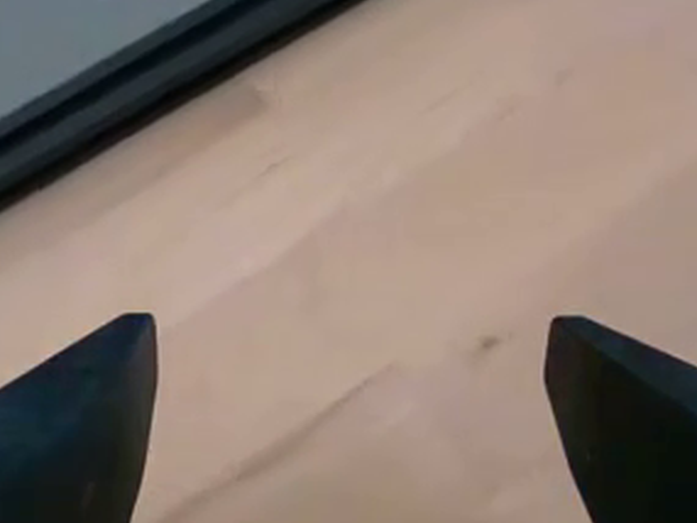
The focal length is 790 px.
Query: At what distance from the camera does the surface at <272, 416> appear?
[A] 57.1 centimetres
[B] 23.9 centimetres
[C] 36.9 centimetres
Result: [B] 23.9 centimetres
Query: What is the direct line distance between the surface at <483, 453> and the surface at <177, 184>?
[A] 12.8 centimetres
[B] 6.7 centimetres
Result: [A] 12.8 centimetres
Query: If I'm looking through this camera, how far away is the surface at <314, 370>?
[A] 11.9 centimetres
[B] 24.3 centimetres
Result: [B] 24.3 centimetres
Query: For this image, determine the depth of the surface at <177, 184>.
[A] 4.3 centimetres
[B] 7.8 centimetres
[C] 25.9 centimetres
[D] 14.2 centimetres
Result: [C] 25.9 centimetres
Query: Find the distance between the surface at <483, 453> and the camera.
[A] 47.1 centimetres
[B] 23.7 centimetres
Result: [B] 23.7 centimetres
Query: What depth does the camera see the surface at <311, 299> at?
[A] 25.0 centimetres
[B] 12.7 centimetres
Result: [A] 25.0 centimetres
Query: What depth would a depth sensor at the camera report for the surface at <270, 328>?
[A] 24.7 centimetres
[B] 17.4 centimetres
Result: [A] 24.7 centimetres
